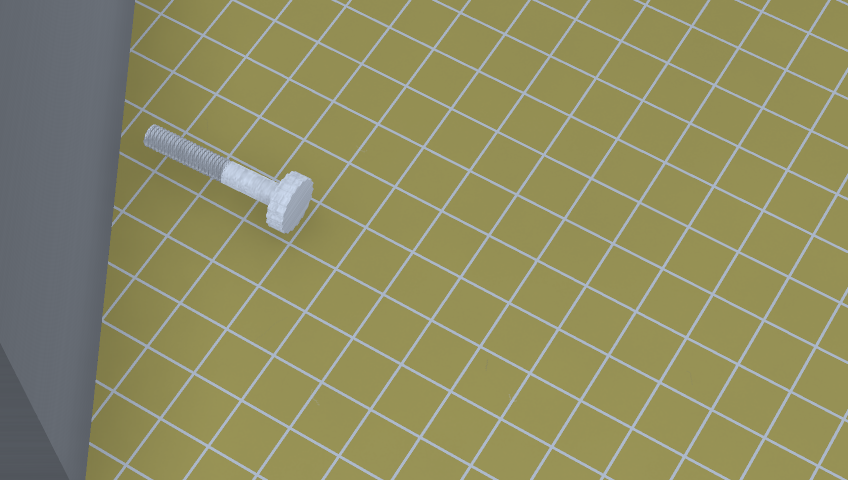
Measured from the camera, the bolt near [239, 178] is 0.57 m away.
Pixel [807, 416] is at a depth of 0.54 m.
Going straight from pixel [70, 156] to the bolt near [239, 178] covers 0.07 m.
The picture puts pixel [81, 327] at a depth of 0.53 m.
Seen from the camera, pixel [104, 114] lies at a depth of 0.57 m.
In this image, the depth of pixel [99, 385] is roughly 0.55 m.
